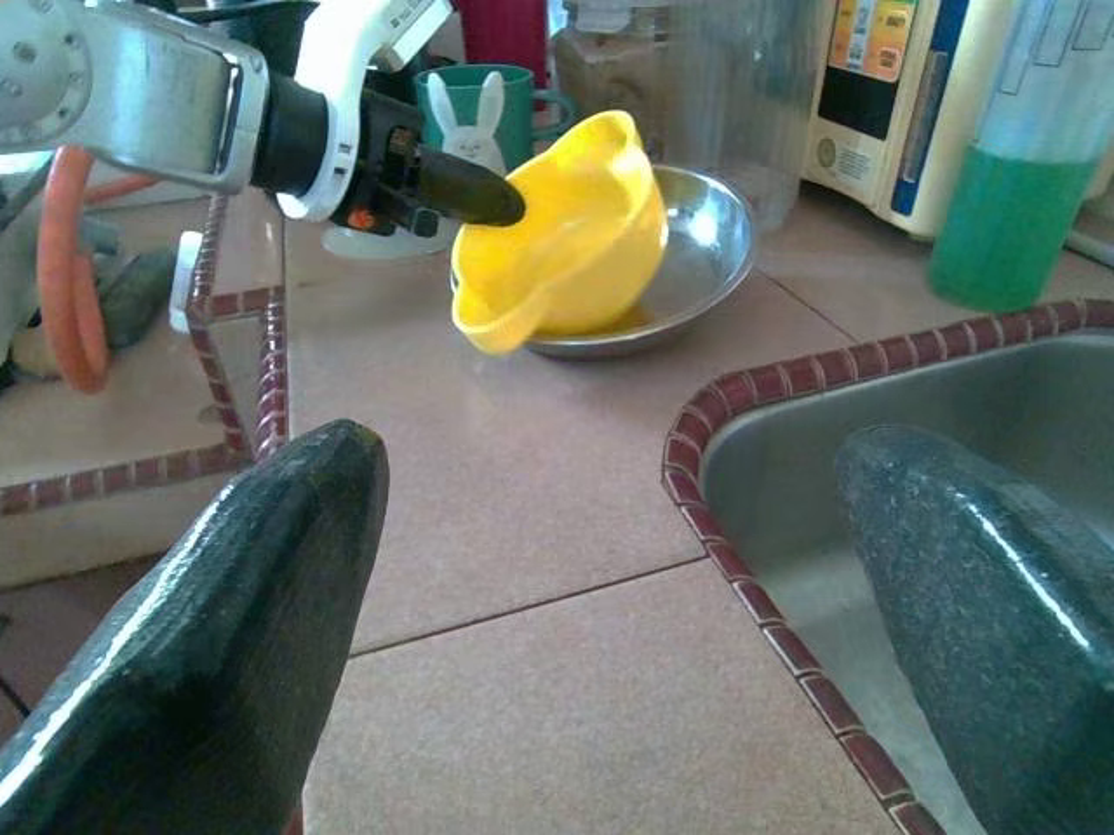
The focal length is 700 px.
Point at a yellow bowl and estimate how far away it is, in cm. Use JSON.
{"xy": [559, 273], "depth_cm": 32.2}
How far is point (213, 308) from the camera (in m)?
0.43
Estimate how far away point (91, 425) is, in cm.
50.8
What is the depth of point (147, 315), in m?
0.63
